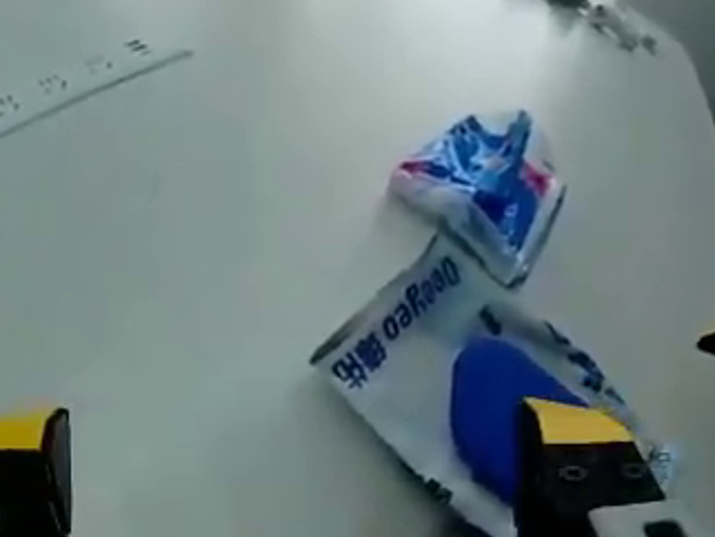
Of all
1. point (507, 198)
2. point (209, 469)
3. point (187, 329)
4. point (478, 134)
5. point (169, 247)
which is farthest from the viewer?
point (478, 134)

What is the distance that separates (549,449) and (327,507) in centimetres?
12.0

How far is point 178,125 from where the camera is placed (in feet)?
0.95

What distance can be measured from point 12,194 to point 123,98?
0.12 meters

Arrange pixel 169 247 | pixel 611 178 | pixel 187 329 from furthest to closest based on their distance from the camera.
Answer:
pixel 611 178, pixel 169 247, pixel 187 329

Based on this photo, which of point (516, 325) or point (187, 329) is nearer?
point (187, 329)

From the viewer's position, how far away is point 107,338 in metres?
0.20

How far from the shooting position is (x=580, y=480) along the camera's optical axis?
3.29 inches

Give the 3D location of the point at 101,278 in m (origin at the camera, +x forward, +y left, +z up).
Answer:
(0.211, 0.127, -0.008)

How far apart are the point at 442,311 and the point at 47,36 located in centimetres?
39.6

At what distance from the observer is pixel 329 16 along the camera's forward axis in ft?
1.49

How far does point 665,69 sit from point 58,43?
1121 mm

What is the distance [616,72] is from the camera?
0.65 m

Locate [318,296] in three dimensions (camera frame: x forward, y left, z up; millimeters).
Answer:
(244, 20, -14)

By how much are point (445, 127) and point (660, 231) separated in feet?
0.79

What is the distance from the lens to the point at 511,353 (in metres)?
0.24

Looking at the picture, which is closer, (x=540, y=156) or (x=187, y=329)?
(x=187, y=329)

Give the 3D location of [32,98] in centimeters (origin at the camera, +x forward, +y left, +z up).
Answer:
(26.6, 23.5, 12.1)

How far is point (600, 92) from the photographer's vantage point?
1.828ft

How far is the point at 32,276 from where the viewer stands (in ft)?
0.65

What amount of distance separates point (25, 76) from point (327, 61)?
0.861 ft

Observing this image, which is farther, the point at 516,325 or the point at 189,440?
the point at 516,325

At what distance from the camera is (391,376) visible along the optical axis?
0.714ft
